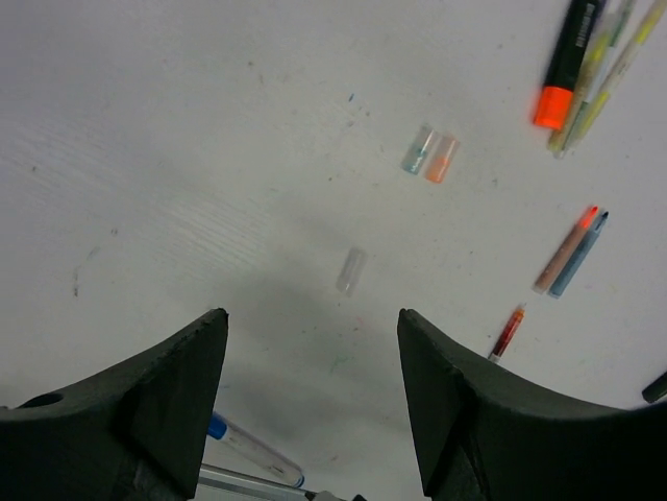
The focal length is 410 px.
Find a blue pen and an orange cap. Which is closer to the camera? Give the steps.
Blue pen: at (591, 235), depth ≈ 42.5 cm
Orange cap: at (554, 99), depth ≈ 34.9 cm
Comparison: 34.9 < 42.5
Answer: orange cap
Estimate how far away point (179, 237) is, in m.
0.31
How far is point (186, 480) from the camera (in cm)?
10.8
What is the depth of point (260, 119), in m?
0.30
